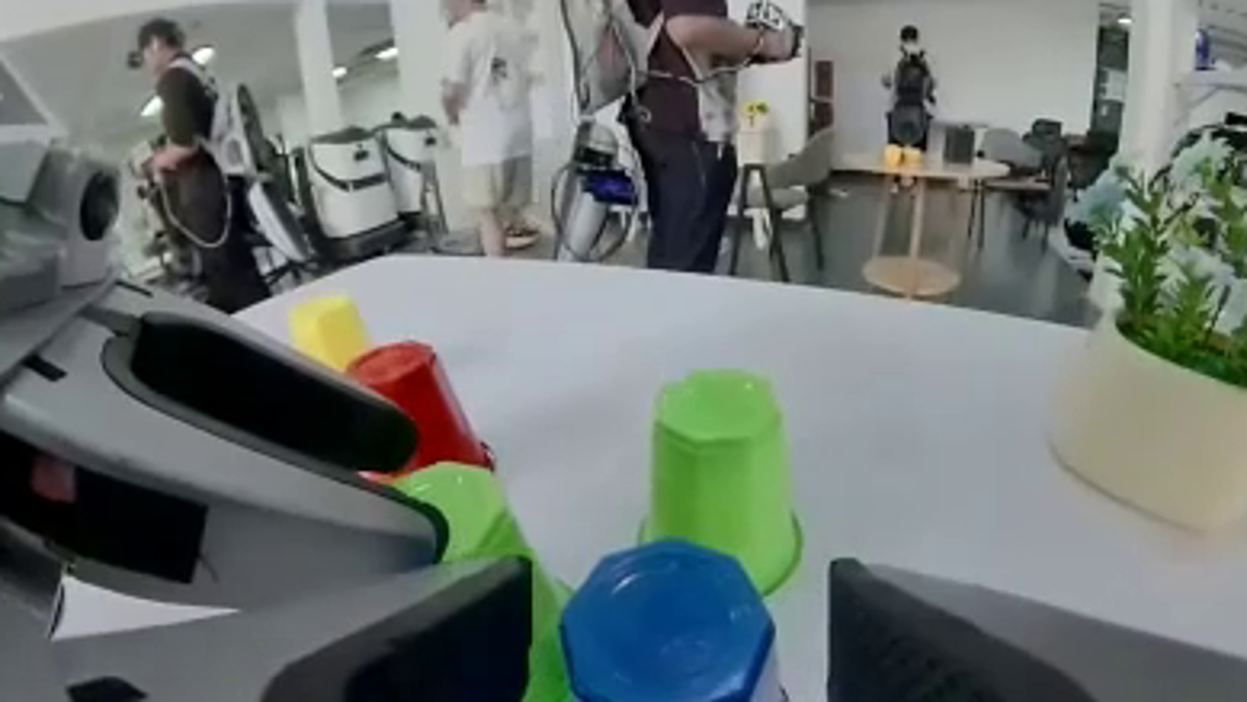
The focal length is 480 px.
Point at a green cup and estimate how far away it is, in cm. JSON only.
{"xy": [719, 447], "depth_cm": 15.7}
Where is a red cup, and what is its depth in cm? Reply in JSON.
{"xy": [399, 370], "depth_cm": 20.8}
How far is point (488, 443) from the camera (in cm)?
28.2
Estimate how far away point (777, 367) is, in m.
0.349
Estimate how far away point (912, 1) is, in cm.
423.3
